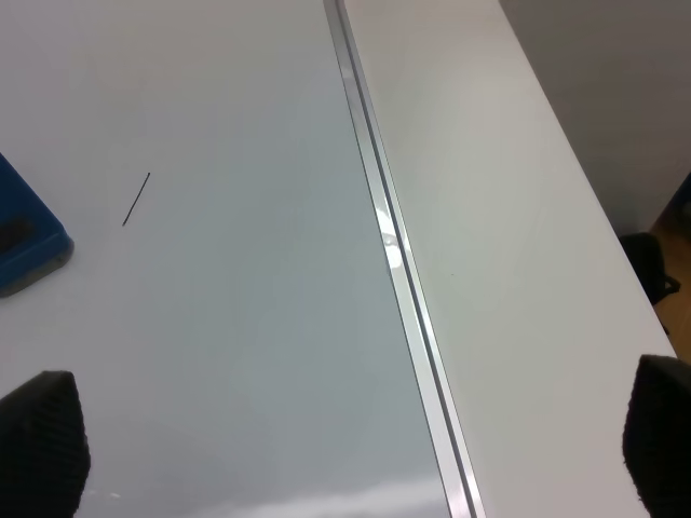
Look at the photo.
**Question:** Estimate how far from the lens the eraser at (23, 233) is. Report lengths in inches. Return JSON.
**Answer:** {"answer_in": 15.9}

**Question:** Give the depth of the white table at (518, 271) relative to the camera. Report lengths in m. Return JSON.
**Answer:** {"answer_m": 0.426}

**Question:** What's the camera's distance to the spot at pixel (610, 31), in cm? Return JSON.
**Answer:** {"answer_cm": 88.3}

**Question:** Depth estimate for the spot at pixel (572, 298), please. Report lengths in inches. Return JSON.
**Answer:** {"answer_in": 16.3}

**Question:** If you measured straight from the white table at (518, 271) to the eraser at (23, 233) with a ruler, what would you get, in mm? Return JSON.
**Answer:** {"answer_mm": 312}

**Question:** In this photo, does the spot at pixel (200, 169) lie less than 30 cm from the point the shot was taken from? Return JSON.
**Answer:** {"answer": false}

